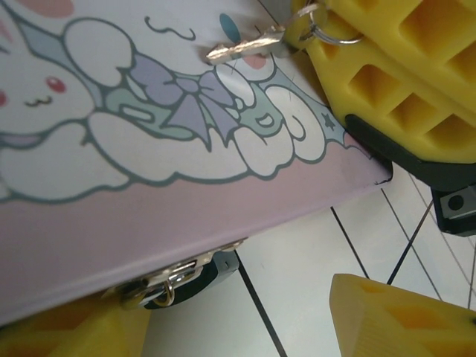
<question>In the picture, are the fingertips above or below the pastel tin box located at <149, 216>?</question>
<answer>below</answer>
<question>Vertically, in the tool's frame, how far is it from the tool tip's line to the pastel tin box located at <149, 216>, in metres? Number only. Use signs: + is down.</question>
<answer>-0.050</answer>
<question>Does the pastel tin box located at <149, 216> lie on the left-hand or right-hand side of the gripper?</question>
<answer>left</answer>
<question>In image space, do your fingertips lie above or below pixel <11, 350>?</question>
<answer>above</answer>
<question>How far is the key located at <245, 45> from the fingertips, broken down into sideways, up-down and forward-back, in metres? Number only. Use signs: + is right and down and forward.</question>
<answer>+0.001, -0.070, +0.002</answer>
